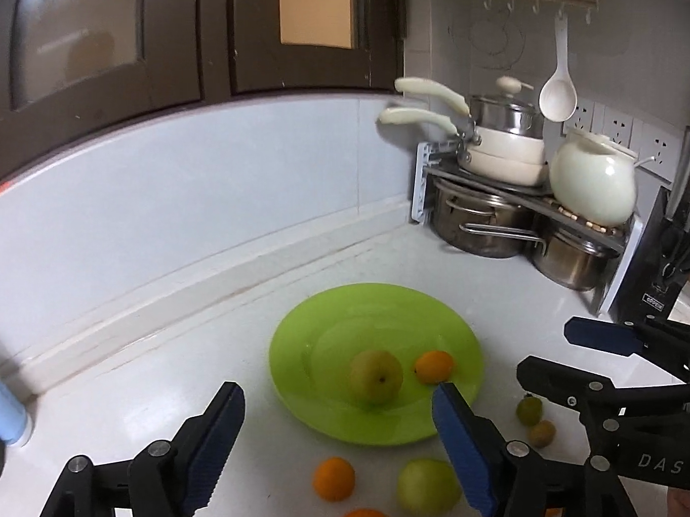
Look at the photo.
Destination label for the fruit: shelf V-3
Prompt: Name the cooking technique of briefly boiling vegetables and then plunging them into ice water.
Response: Blanching

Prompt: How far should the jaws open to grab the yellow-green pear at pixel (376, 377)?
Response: 4.8 centimeters

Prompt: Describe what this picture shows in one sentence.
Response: Black gripper jaws reach over a white kitchen counter with fruit on and around a green plate, and pots stand on a rack in the corner.

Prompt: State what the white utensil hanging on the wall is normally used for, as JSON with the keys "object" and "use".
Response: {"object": "spoon", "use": "stirring and serving food"}

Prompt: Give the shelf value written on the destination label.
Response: V-3

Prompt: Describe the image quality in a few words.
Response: Slightly soft and grainy

